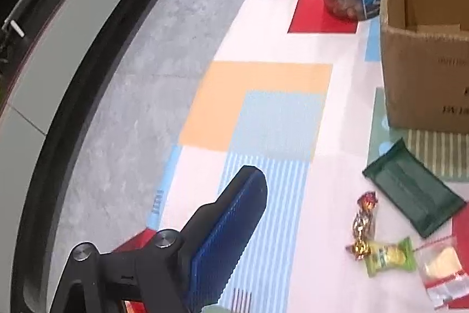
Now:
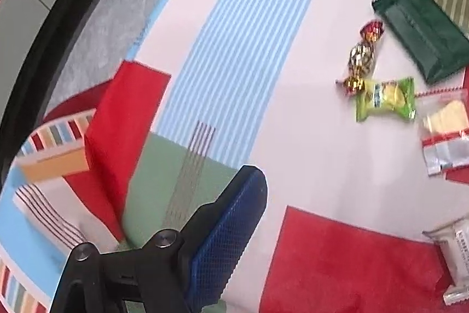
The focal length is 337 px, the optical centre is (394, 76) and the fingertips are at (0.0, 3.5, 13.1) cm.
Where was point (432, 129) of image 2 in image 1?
[431, 274]
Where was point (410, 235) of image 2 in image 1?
out of view
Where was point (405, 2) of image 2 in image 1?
[391, 165]
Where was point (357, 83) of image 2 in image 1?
[363, 248]
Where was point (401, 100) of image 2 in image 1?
[402, 257]
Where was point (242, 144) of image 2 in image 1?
[278, 303]
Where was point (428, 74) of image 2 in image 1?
[421, 228]
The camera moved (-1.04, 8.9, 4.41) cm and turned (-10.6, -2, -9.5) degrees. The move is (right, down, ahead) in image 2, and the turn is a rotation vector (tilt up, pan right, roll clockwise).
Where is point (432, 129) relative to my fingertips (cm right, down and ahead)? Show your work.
In image 1: (431, 274)
Lens distortion: too large to triangulate
Depth ≈ 23.7 cm
Right of the camera = (x - centre x) * depth / focal length = (432 - 394) * 23.7 / 337 = 2.7 cm
Down from the camera = (y - centre y) * depth / focal length = (129 - 76) * 23.7 / 337 = 3.7 cm
Offset = (right, down, depth) - fingertips = (2.7, 3.7, 23.7) - (0.0, 3.5, 13.1) = (2.7, 0.2, 10.6) cm
If I closed now, would that point be between the fingertips? no
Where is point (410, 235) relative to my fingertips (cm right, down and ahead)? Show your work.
In image 1: out of view, so can't triangulate
Depth ≈ 21.4 cm
Right of the camera ≈ 1.2 cm
Down from the camera ≈ 11.0 cm
Offset = (right, down, depth) - fingertips = (1.2, 11.0, 21.4) - (0.0, 3.5, 13.1) = (1.2, 7.5, 8.3) cm
If I closed now, would that point be between the fingertips? no
